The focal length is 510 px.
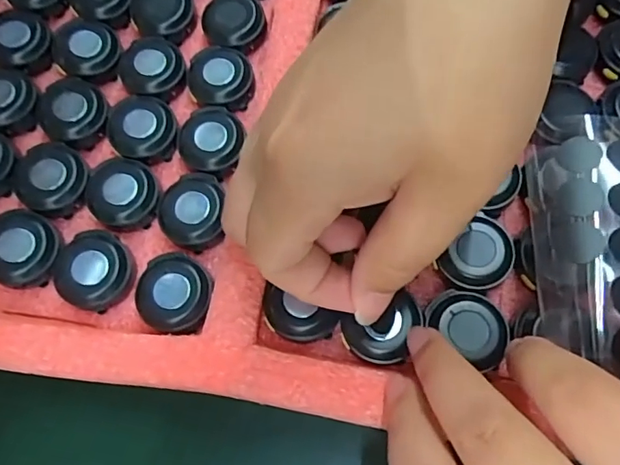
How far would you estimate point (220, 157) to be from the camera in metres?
0.216

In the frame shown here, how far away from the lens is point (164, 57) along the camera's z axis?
231 millimetres

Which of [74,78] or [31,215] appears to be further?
[74,78]

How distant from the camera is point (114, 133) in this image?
0.220m

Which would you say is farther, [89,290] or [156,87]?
[156,87]

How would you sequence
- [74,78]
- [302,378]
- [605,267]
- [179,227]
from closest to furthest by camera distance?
[605,267], [302,378], [179,227], [74,78]

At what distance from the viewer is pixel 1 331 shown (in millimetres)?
187

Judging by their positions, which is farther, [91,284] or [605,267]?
[91,284]

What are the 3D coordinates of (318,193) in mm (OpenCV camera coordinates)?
(2, -10, 136)

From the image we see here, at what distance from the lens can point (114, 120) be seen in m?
0.221

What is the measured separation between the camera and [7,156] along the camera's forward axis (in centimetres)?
21.7

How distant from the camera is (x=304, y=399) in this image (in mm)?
177

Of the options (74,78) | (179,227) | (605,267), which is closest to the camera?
(605,267)

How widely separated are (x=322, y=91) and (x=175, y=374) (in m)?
0.113

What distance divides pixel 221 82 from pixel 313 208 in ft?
0.373

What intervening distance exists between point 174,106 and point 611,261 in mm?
185

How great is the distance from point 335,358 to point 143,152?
117 mm

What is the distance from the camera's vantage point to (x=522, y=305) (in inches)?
7.69

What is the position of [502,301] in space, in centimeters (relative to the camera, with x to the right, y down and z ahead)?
(7.5, 2.7, 19.9)

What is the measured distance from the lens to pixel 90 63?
230mm

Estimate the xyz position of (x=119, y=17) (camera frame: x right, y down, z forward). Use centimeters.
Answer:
(-9.0, -10.2, 24.3)

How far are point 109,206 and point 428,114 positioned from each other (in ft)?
0.455
